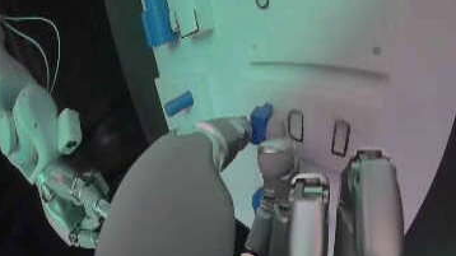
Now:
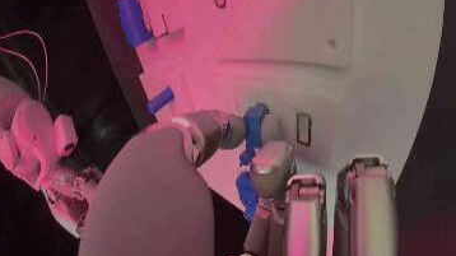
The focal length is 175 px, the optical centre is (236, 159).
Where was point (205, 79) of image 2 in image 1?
[233, 84]
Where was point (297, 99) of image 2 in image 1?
[335, 107]
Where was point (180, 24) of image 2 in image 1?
[210, 25]
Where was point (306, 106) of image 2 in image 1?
[345, 114]
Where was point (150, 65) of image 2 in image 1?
[169, 68]
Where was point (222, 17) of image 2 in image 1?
[262, 17]
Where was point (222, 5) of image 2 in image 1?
[264, 6]
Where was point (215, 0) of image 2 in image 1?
[257, 0]
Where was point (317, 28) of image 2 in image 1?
[363, 35]
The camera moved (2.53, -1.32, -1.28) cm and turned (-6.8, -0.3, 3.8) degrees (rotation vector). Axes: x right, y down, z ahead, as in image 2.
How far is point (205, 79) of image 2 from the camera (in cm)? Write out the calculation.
Match in image 1: (233, 84)
Lens distortion: too large to triangulate
Depth ≈ 17.5 cm
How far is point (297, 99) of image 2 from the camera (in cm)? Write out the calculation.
Match in image 1: (335, 107)
Lens distortion: too large to triangulate
Depth ≈ 12.0 cm
